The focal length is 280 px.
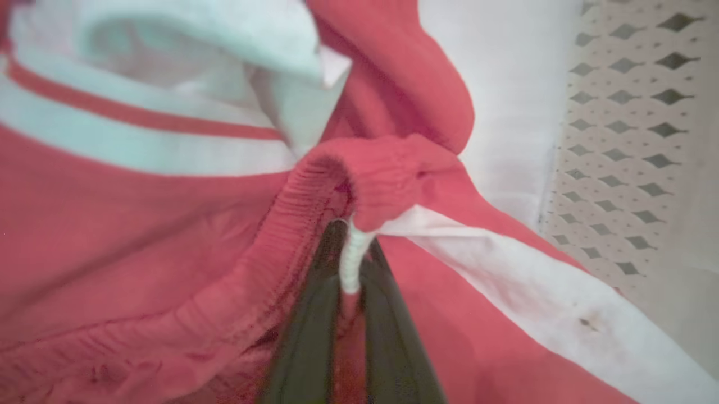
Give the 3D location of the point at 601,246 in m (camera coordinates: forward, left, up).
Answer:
(0.134, -0.124, -0.028)

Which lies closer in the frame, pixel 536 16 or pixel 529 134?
pixel 536 16

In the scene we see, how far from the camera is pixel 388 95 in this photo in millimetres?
101

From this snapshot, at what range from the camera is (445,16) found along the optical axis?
0.109 metres

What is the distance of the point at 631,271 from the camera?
0.405 feet

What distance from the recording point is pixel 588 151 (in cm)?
12.8

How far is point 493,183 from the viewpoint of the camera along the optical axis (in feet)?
0.490

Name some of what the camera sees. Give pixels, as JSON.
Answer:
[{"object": "red elastic waistband", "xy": [382, 179]}, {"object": "white drawstring", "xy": [353, 264]}]

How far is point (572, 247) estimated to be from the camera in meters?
0.148

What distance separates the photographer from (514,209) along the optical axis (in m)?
0.159

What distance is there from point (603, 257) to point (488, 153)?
3.10 inches

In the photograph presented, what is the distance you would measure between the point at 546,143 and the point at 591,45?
0.156ft

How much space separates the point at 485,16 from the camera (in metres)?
0.110

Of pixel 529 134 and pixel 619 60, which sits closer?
pixel 619 60

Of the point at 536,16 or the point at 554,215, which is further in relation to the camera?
the point at 554,215

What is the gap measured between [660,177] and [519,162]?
5.6 centimetres

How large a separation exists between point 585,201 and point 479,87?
8.1 cm

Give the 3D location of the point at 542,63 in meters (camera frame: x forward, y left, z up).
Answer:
(0.120, -0.083, 0.058)
